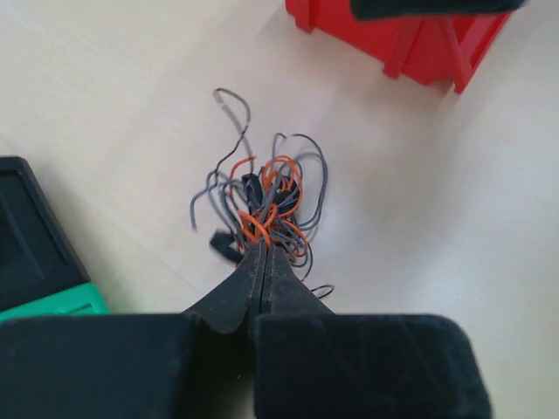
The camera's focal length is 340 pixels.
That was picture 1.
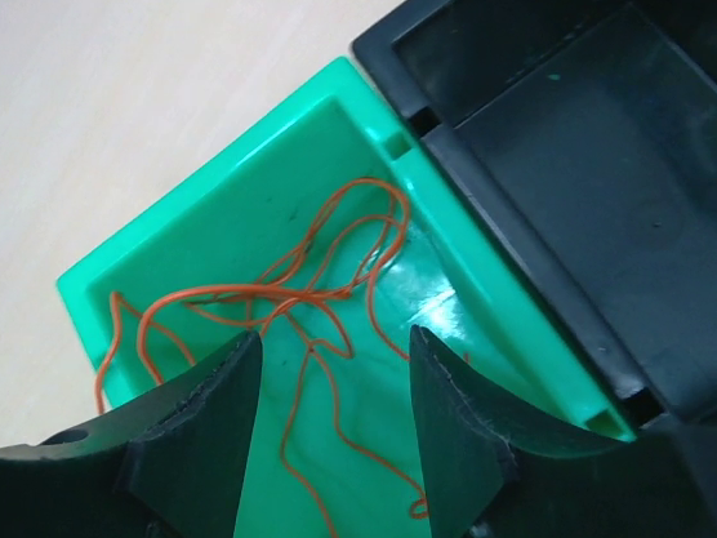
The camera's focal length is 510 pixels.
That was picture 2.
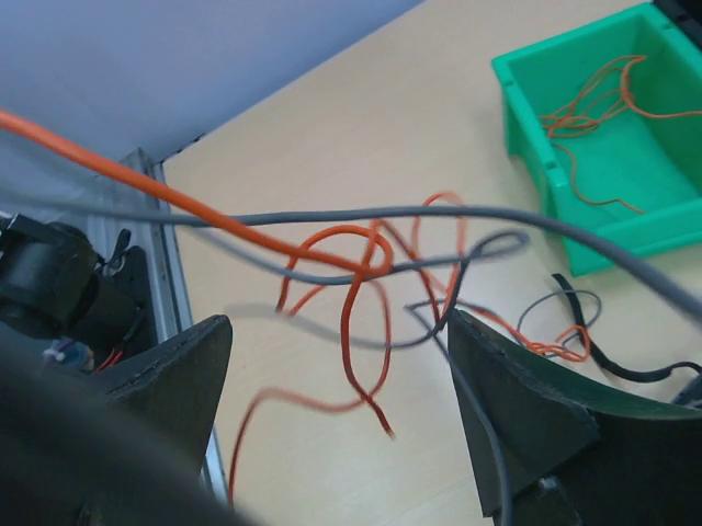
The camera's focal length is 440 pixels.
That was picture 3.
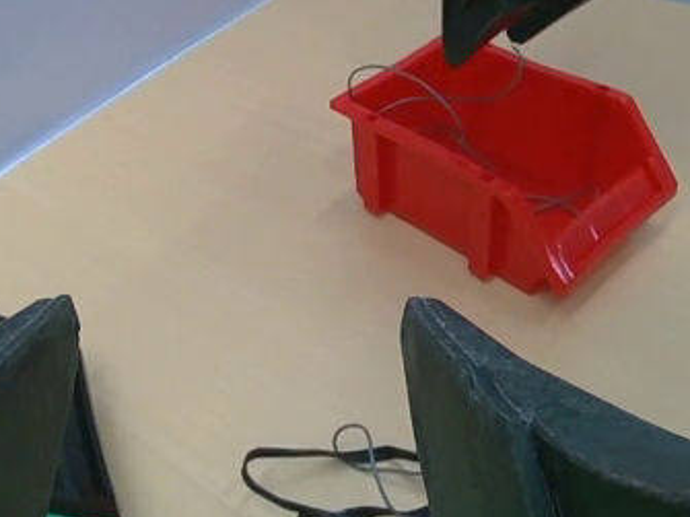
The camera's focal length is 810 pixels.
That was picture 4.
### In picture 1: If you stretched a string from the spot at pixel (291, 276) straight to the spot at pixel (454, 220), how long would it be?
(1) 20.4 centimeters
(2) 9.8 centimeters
1

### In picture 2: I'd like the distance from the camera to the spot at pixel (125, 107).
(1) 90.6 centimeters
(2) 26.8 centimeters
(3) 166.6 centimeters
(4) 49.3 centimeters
2

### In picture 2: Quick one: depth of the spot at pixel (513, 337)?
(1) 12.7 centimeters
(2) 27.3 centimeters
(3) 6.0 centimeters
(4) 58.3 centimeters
1

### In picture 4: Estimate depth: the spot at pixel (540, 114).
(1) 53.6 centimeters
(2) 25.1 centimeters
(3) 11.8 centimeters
1

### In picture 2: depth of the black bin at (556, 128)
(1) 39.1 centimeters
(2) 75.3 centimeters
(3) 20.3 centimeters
3

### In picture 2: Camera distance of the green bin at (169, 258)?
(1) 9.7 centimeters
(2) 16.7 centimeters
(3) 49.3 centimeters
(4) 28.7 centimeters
2

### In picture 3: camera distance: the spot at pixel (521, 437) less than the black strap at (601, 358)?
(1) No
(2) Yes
2

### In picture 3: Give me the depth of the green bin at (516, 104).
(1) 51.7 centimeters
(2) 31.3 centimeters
2

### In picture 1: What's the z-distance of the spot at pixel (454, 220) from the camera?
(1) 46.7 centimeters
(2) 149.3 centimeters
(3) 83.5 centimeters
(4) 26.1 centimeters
4

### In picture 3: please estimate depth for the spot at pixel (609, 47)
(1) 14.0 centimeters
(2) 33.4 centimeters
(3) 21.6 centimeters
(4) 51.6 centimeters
2

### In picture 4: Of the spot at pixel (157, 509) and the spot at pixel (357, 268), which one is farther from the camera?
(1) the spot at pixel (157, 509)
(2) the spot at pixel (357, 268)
2

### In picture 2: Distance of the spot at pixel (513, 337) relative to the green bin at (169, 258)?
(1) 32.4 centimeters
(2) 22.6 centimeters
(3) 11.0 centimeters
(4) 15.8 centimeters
3

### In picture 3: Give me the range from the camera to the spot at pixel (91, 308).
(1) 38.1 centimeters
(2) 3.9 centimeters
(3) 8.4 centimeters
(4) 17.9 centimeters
1

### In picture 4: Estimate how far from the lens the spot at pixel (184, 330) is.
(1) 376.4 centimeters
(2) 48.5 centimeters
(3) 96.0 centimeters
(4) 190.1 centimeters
2

